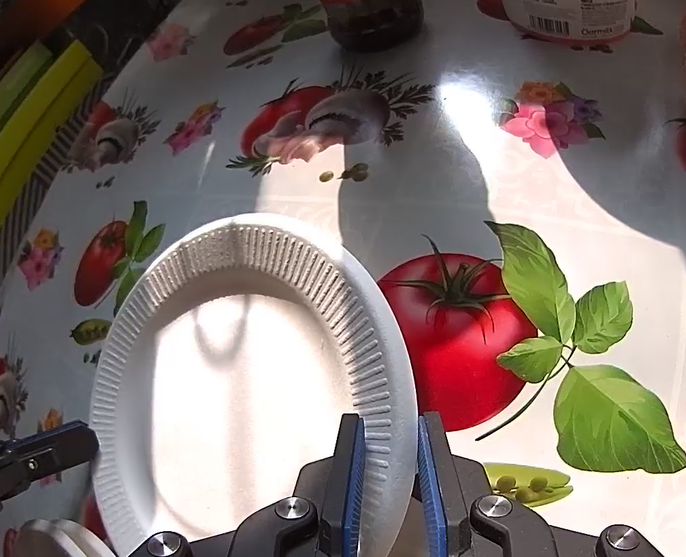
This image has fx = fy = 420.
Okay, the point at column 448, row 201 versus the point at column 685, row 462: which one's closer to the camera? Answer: point at column 685, row 462
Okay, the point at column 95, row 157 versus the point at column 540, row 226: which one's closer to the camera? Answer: point at column 540, row 226
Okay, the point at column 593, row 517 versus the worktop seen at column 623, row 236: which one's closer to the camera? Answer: point at column 593, row 517
